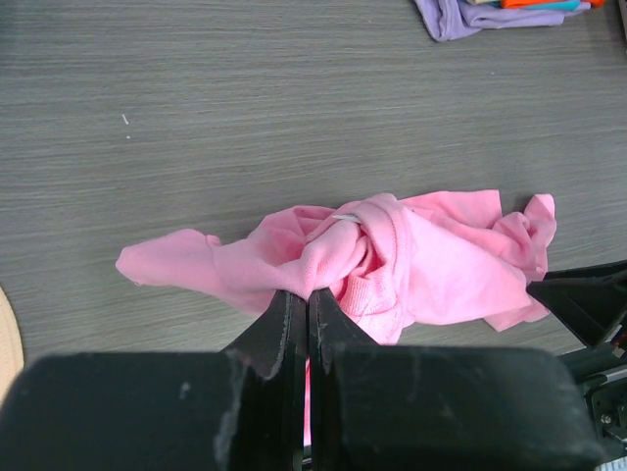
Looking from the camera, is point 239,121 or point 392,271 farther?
point 239,121

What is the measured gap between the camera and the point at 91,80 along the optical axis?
1.185 feet

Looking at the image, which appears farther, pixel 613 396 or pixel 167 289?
pixel 613 396

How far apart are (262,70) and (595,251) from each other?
49.1 cm

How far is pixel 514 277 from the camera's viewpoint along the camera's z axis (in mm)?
390

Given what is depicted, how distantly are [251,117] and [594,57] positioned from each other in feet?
1.635

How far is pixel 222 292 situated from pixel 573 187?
52.5 centimetres

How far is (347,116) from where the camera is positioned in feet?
1.411

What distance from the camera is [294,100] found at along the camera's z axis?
0.415m

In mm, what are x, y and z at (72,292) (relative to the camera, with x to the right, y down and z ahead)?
(-219, 50, 346)

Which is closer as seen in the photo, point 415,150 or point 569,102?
point 415,150

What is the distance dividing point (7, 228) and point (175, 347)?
181 mm

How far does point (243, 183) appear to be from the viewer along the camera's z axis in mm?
394

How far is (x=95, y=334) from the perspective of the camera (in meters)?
0.348

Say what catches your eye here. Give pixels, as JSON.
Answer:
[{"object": "pink t-shirt", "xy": [411, 265]}]

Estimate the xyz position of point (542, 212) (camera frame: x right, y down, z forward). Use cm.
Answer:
(27.6, -3.1, 46.2)

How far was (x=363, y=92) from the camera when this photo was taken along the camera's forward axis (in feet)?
1.436

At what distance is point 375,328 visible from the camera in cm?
16.7
